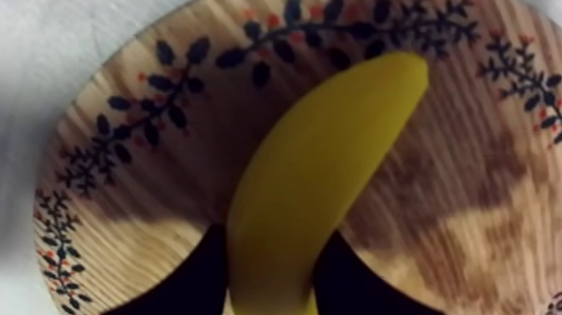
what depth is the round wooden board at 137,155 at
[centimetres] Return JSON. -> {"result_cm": 11.6}
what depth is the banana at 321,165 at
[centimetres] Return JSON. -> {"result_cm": 8.6}
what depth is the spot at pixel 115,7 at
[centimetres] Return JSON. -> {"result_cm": 9.9}
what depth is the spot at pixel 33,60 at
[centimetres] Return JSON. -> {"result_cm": 10.6}
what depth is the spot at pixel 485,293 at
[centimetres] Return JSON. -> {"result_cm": 15.6}
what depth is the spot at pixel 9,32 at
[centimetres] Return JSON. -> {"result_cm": 10.1}
